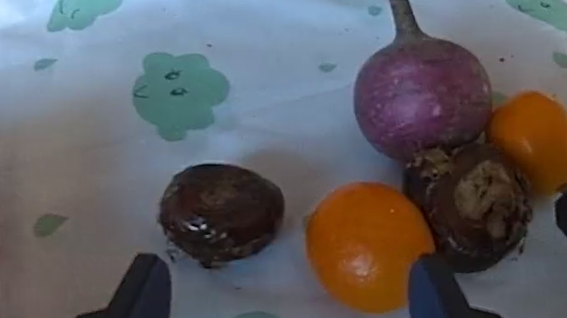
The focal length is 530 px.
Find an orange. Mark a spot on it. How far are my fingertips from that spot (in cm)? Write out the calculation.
Where the fingertips would meet: at (286, 268), depth ≈ 13.1 cm
Orange: at (368, 232), depth ≈ 14.4 cm
Forward = object depth - fingertip depth = 14.4 - 13.1 = 1.3 cm
Right of the fingertips ≈ 2.2 cm
Down from the fingertips ≈ -0.7 cm
Distance = √(forward² + right² + down²) = √(1.3² + 2.2² + (-0.7)²) = 2.6 cm
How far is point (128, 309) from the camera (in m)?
0.093
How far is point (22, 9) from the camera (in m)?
0.301
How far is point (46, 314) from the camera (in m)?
0.154
